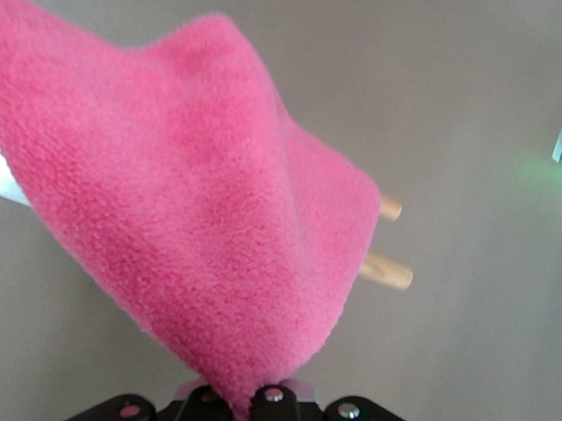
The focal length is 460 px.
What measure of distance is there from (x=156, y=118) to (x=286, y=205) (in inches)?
2.11

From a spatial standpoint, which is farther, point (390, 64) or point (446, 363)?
point (446, 363)

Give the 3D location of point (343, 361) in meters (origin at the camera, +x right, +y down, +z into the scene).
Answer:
(0.054, 0.130, 0.397)

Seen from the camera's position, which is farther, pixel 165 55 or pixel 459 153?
pixel 459 153

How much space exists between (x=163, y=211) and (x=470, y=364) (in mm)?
434

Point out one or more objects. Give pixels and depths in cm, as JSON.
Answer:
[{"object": "rods", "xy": [389, 270], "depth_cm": 25.1}, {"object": "towel", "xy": [172, 194], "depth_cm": 14.1}]

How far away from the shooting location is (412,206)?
16.58 inches

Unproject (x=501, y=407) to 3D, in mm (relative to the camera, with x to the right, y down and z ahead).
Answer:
(239, 213, 498)

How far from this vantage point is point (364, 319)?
0.41 metres

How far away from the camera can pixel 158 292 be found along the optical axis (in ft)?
0.42

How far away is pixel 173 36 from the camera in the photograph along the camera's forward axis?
0.601ft

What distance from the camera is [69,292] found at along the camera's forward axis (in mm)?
295

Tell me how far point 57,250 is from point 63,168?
18.7 centimetres

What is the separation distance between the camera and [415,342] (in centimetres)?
43.3

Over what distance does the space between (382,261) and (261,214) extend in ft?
0.41

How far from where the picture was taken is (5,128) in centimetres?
12.6

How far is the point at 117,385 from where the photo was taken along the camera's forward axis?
313 millimetres

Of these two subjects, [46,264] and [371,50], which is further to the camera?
[371,50]
